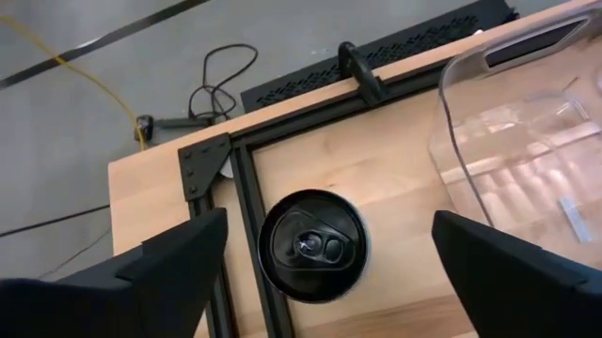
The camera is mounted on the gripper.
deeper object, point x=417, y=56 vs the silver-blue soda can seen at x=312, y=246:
point x=417, y=56
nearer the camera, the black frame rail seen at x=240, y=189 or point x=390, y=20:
black frame rail seen at x=240, y=189
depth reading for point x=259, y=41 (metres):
1.44
